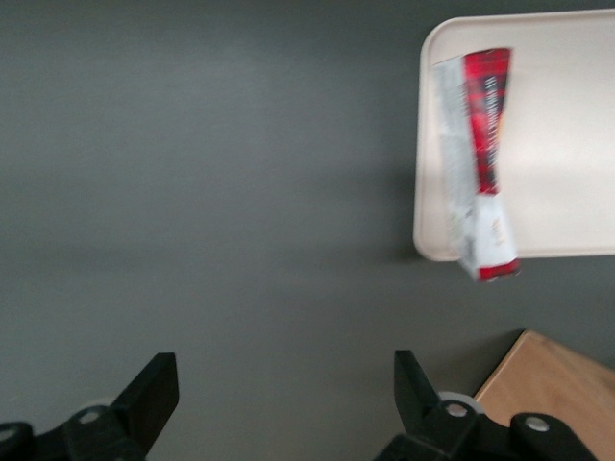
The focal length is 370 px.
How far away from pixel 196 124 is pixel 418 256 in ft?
1.016

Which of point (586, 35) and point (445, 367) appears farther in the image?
point (445, 367)

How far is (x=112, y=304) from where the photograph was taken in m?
0.501

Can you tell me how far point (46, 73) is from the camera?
1.340ft

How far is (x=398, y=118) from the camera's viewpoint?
415mm

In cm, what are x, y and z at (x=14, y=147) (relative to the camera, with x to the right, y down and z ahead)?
(-34.7, -10.4, 43.5)

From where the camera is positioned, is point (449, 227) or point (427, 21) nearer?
point (427, 21)

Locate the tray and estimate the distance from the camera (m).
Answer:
[568,115], 0.408 m

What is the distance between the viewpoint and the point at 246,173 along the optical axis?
43.9 cm

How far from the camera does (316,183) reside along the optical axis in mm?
441

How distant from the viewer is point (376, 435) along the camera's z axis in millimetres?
565

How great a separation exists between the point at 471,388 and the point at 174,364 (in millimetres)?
507

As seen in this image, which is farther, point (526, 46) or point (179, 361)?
point (179, 361)

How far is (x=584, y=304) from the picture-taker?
0.483 meters

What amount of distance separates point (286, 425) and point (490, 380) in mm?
301

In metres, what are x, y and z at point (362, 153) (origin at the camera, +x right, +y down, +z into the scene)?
(0.060, -0.095, 0.428)

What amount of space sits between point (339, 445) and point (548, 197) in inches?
18.04

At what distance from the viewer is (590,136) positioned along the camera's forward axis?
16.32 inches
